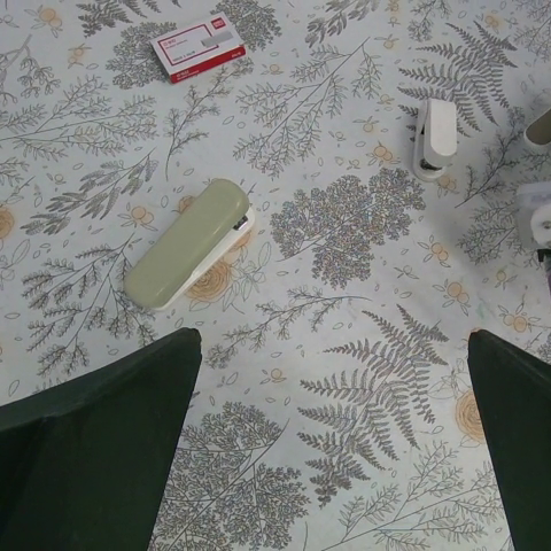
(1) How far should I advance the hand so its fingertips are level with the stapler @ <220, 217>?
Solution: 14.5 cm
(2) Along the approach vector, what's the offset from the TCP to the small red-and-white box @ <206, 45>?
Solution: 30.7 cm
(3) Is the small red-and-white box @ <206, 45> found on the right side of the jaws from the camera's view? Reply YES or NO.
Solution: NO
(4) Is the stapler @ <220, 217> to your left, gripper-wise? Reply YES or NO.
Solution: YES
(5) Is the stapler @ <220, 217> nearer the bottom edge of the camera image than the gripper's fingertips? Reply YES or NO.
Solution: NO
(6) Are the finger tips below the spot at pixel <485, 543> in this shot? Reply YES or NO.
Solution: NO
